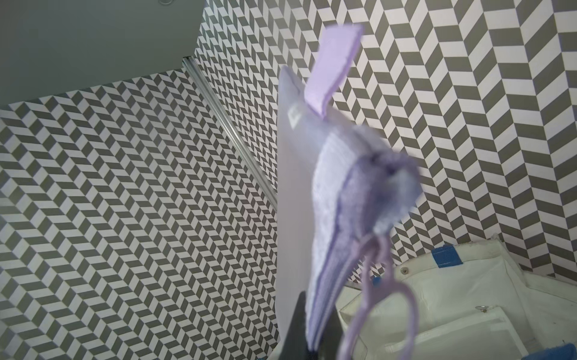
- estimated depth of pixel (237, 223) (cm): 73.5
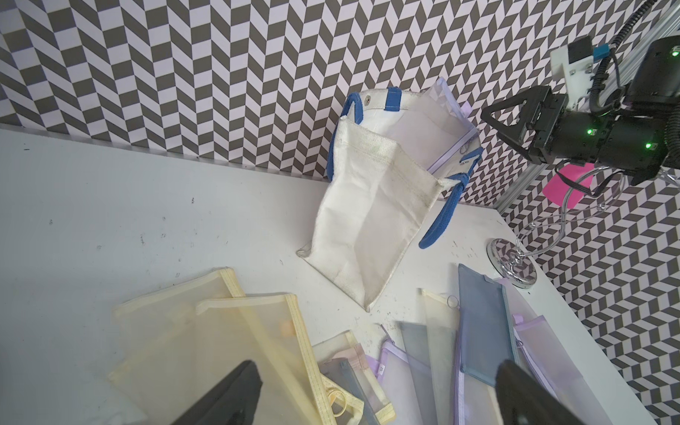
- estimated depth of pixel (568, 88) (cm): 31.5
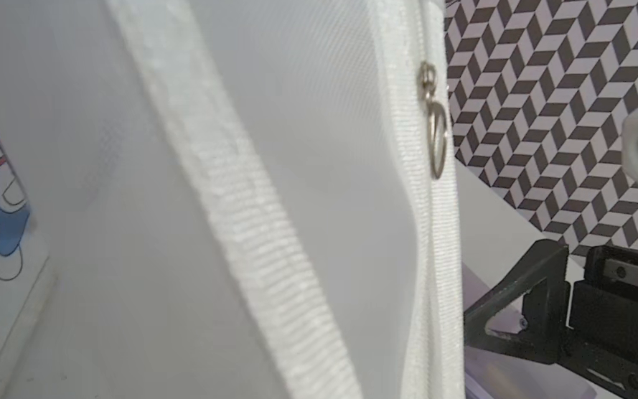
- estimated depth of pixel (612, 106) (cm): 59.7
